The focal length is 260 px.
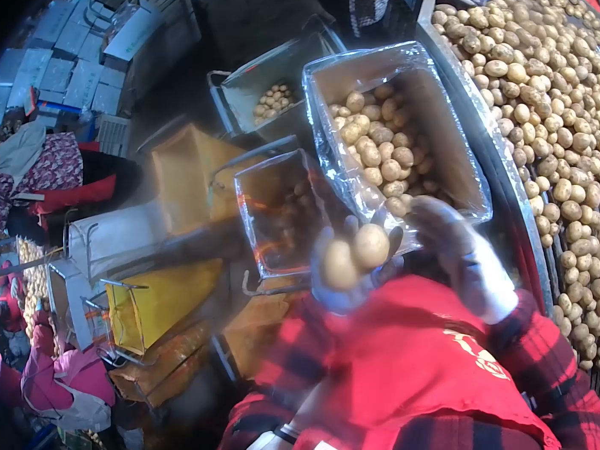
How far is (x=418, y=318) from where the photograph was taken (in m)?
0.347

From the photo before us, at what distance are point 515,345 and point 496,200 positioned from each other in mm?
387

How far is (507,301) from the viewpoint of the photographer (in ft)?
0.698

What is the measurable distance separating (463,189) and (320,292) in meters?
0.365

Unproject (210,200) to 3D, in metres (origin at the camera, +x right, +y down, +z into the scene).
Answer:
(-0.232, -0.065, 0.653)

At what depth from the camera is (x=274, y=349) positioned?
1.211ft

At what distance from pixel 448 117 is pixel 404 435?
0.530 m

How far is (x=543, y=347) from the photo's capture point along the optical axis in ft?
0.576

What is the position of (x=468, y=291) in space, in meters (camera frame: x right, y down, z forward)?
(0.191, 0.075, 0.249)

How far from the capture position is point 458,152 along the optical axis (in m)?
0.451

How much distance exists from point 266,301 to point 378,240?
1.635 ft

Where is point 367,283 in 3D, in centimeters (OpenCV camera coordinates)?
(9.6, 8.4, 36.4)

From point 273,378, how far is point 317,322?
0.114 metres

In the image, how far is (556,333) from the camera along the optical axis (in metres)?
0.180

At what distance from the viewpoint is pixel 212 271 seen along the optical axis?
4.549ft

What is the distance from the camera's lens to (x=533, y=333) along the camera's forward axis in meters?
0.189

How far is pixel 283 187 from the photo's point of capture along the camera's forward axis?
1.146 m
